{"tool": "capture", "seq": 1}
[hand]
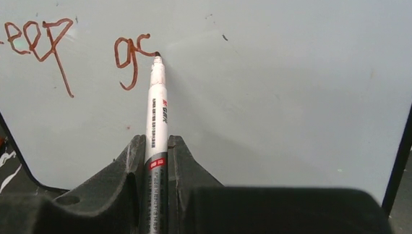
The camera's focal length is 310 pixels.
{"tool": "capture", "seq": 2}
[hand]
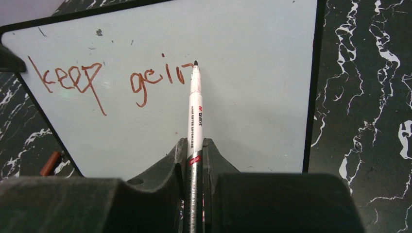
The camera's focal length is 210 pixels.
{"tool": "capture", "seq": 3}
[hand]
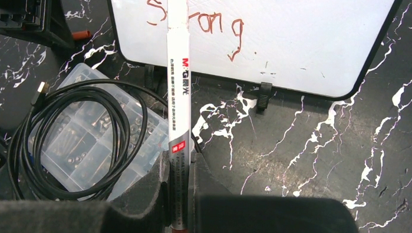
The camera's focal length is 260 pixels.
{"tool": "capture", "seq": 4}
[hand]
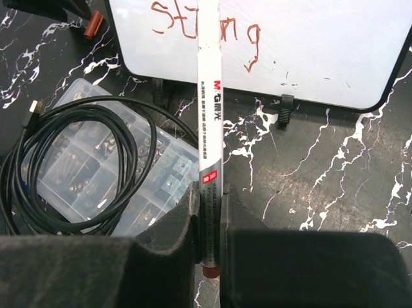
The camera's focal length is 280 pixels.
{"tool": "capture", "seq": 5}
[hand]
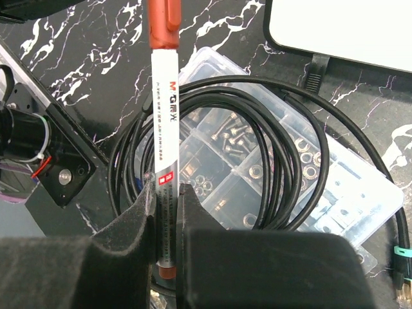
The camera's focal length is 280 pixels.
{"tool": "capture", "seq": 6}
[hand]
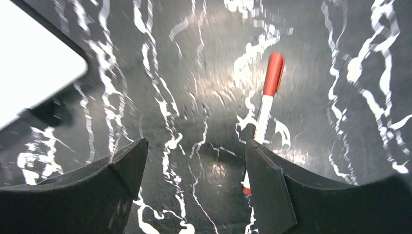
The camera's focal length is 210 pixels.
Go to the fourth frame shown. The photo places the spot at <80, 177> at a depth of 31.3 centimeters.
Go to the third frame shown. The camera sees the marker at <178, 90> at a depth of 10.7 centimeters.
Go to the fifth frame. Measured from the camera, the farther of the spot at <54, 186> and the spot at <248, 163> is the spot at <54, 186>.
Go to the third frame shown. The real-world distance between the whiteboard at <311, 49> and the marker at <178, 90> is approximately 21.2 centimeters.
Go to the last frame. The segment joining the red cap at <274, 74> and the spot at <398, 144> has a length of 13.2 centimeters.
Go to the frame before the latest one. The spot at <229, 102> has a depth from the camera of 22.1 centimeters.
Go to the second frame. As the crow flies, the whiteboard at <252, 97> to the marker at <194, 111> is 7.3 centimeters.
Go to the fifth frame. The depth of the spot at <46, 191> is 34.6 centimeters.
